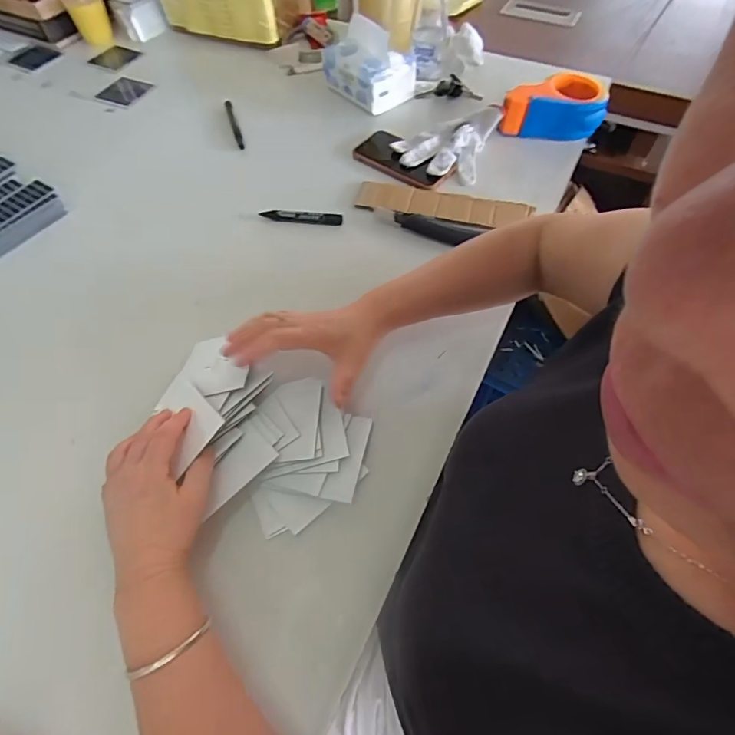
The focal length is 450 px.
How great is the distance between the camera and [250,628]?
35.8 cm

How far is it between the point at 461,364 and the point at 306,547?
25.1 cm

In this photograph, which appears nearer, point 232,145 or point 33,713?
point 33,713

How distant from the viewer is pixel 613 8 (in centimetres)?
100.8

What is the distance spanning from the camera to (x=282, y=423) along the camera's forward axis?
1.445ft

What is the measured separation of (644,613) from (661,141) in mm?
1031

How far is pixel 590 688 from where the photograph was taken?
0.551 ft

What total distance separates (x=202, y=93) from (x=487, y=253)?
0.66 m

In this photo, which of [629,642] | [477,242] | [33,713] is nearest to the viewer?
[629,642]

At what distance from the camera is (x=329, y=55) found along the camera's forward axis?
2.453 feet

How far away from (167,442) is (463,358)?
12.35 inches

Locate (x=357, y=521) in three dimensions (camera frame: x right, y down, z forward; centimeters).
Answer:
(-0.9, 14.0, 41.3)

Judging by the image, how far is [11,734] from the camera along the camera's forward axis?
1.103 feet

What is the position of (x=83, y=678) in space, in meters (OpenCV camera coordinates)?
(-0.231, 0.253, 0.368)

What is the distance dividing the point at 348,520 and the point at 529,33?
105.8 centimetres

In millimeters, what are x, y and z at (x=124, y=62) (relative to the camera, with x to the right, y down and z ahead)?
(-480, -603, 896)

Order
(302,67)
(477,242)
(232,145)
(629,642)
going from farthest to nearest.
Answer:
(302,67), (232,145), (477,242), (629,642)

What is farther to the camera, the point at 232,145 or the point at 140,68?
the point at 140,68

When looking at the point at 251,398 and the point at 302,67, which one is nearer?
the point at 251,398

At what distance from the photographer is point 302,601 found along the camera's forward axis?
373 millimetres

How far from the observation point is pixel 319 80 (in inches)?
32.66

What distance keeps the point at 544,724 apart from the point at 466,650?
5.7 centimetres

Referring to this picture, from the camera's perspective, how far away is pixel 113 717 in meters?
0.35
